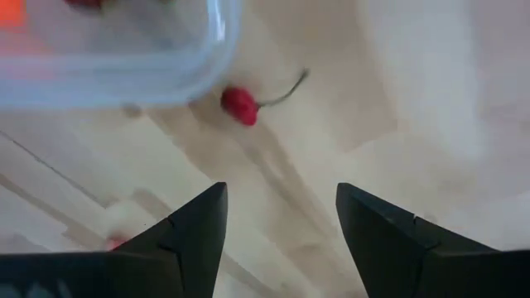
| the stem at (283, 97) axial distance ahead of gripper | 0.065 m |
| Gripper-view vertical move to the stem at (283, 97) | up |
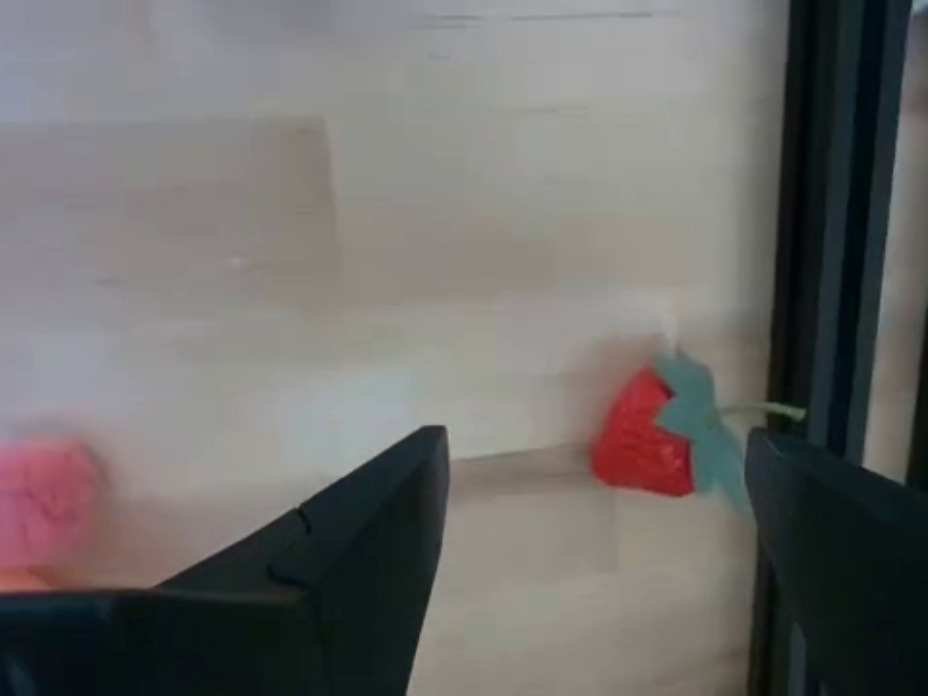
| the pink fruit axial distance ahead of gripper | 0.015 m |
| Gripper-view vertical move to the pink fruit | down |
